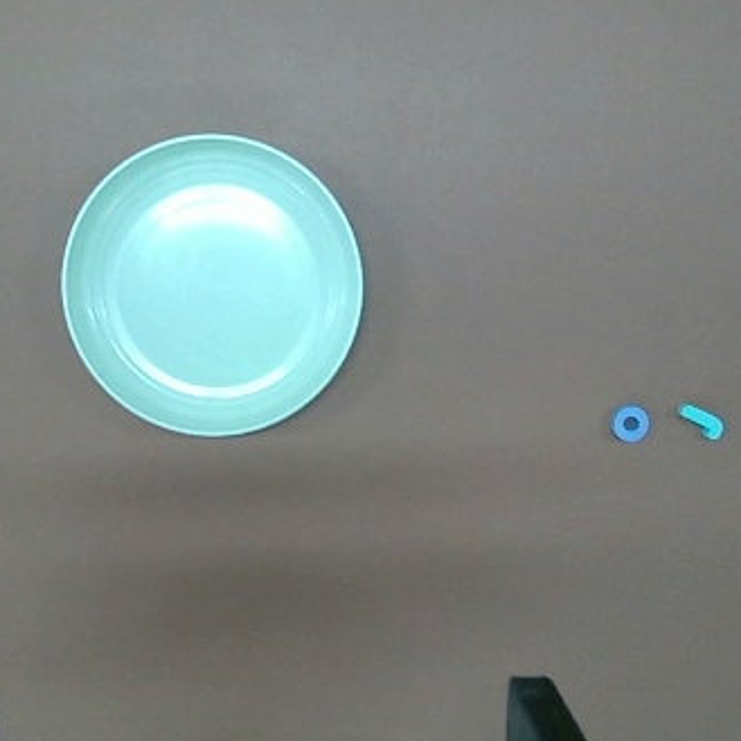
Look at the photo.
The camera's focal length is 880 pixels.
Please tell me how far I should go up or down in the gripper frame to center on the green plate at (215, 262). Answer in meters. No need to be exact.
It's 0.10 m up.

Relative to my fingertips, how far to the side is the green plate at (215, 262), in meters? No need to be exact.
Looks like 0.05 m to the left.

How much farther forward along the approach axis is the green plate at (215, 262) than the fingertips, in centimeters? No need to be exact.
44 cm ahead.

